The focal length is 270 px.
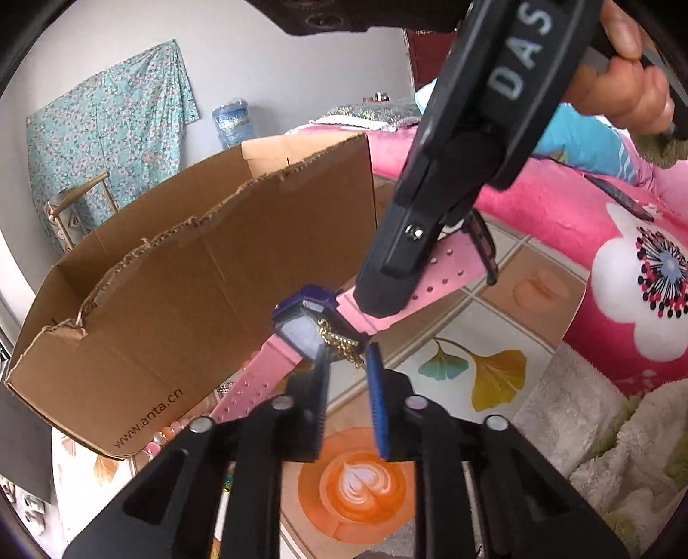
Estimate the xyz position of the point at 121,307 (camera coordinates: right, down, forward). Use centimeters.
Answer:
(-10.9, 0.9, 9.5)

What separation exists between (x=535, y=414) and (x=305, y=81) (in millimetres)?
2354

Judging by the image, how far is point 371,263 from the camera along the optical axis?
0.08 m

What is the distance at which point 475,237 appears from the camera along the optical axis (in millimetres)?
80

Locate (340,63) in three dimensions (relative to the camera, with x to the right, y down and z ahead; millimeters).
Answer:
(-36, -1958, 1666)

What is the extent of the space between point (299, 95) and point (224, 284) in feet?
7.21

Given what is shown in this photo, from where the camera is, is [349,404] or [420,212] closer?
[420,212]

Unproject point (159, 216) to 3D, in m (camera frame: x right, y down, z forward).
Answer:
(-0.243, -0.094, 0.275)

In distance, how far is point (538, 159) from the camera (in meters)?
0.32

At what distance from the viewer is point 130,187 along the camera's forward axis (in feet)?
4.10

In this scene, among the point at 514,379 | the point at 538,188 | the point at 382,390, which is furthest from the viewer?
the point at 538,188

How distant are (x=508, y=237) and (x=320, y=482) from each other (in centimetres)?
26.2

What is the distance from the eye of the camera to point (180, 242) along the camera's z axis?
10.8cm

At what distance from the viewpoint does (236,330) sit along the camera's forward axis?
6.23 inches

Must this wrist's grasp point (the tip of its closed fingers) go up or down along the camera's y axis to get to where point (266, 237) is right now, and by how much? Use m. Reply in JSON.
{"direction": "up", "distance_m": 0.065}

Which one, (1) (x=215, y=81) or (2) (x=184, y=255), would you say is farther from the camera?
(1) (x=215, y=81)

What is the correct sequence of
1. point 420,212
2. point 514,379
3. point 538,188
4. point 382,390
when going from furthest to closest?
point 538,188 → point 514,379 → point 382,390 → point 420,212

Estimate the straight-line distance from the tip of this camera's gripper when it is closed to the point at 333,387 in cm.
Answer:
3.9

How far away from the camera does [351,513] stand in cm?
9.9

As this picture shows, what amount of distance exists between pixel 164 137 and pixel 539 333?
2038mm

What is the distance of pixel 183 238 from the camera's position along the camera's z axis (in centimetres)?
10.8

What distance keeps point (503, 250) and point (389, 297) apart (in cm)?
18.6

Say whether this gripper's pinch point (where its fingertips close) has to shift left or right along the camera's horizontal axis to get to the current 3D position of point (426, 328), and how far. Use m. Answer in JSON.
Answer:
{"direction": "right", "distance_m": 0.058}

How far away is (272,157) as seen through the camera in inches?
10.41

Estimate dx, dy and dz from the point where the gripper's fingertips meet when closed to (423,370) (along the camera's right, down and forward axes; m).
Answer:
(0.050, 0.016, 0.025)

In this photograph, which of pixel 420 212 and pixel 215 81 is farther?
pixel 215 81
